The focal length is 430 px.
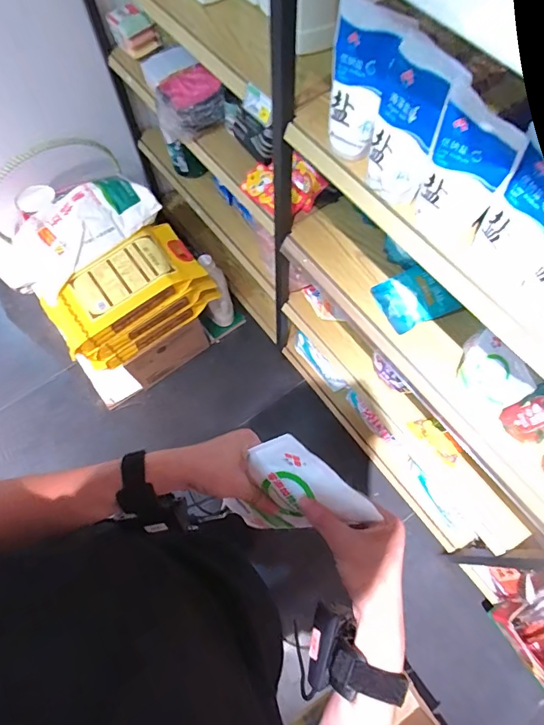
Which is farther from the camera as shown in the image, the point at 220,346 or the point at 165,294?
the point at 220,346

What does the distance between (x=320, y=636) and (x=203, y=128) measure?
1.124m

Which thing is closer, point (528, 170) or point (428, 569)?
point (528, 170)

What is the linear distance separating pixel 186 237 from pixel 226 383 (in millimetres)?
605

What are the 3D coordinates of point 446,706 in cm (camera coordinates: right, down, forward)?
(50.4, 99.4, 122.8)

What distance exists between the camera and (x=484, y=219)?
21.91 inches

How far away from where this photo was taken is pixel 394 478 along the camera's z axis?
137.7 centimetres

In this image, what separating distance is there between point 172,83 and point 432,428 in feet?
3.714

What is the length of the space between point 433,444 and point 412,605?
2.065 ft

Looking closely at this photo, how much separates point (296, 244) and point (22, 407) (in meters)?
1.242

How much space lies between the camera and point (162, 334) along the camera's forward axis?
1.390 meters

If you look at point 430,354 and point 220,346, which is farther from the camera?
point 220,346

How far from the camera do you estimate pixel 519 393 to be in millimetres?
717

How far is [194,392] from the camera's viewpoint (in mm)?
1656

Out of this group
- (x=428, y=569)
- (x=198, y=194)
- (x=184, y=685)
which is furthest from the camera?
(x=198, y=194)

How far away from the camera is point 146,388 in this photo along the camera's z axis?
1621 mm

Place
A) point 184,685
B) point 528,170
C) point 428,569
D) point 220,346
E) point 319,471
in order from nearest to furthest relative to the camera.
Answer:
point 184,685
point 319,471
point 528,170
point 428,569
point 220,346

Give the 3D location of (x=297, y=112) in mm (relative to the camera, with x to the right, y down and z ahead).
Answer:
(44, -433, 738)

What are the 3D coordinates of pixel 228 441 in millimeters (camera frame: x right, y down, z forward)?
(-48, 87, 467)

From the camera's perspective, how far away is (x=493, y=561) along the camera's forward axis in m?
1.033

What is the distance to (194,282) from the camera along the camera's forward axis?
1.312 meters

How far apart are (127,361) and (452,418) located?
98.5cm

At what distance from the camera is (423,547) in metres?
1.390
